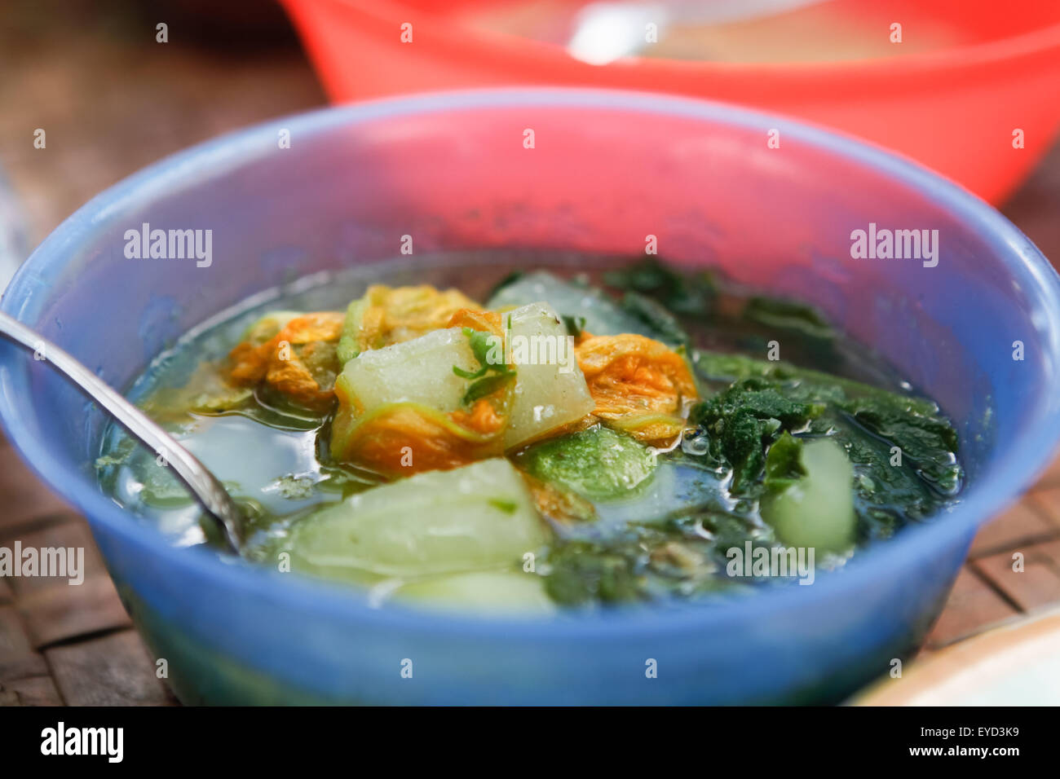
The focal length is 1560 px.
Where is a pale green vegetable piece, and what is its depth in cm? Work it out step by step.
Location: (424, 525)
Edges: (290, 546), (534, 510)
Span in the image = sqrt((534 - 290)^2 + (546 - 510)^2) = 247 px
Real span ≈ 4.4 cm
Distance = focal length * real span / span in the image = 1560 * 4.4 / 247 = 27.8 cm
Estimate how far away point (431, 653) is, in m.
0.25
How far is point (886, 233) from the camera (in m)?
0.34
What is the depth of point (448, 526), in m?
0.28
